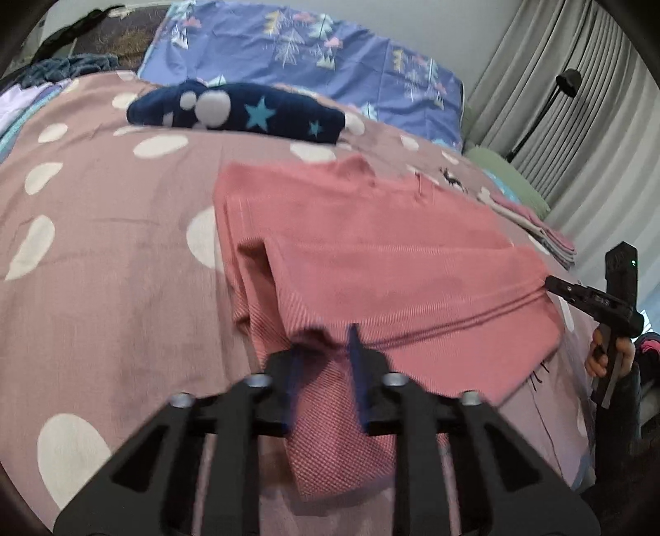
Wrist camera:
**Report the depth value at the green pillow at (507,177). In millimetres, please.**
~927 millimetres

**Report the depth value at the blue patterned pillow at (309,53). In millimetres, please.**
~717 millimetres

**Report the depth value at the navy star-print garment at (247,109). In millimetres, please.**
~325 millimetres

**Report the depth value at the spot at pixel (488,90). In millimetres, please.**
~1069 millimetres

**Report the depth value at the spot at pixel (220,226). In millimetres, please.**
~169 millimetres

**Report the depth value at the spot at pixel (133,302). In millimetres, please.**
~113 millimetres

